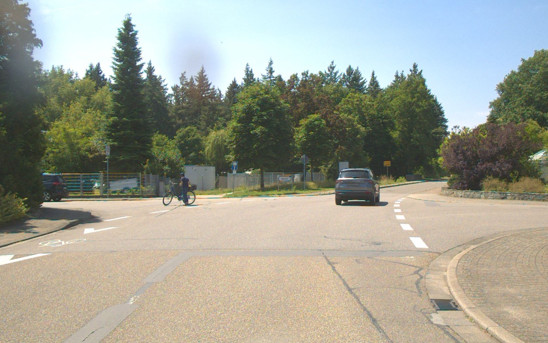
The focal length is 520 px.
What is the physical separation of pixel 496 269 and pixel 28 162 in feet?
58.5

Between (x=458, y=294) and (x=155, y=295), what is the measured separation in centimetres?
387

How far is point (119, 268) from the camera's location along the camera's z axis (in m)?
8.48

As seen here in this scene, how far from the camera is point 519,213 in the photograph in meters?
17.4

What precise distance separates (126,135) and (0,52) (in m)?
20.9

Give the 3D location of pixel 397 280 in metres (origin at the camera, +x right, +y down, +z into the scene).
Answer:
(1.81, 1.53, 7.56)

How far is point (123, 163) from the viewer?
135ft

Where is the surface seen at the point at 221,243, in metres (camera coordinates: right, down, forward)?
(-1.14, 1.47, 11.18)

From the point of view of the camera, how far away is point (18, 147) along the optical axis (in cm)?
1824

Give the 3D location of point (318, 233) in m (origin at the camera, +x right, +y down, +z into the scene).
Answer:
(1.10, 1.43, 12.61)

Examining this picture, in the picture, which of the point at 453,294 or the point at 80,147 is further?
the point at 80,147

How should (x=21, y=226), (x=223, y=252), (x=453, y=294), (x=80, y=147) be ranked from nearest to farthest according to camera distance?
(x=453, y=294)
(x=223, y=252)
(x=21, y=226)
(x=80, y=147)

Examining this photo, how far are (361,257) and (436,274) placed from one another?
5.78 ft

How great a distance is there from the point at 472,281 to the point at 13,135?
63.1ft

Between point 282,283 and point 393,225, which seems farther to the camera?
point 393,225

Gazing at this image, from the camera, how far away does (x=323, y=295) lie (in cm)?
654

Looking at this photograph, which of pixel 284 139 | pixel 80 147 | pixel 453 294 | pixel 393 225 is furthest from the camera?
pixel 284 139

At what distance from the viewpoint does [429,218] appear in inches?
643

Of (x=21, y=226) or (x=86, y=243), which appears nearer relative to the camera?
(x=86, y=243)

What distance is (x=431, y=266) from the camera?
8.61 m

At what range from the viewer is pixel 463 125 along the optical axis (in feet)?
133

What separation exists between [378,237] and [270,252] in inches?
119

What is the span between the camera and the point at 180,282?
733 cm
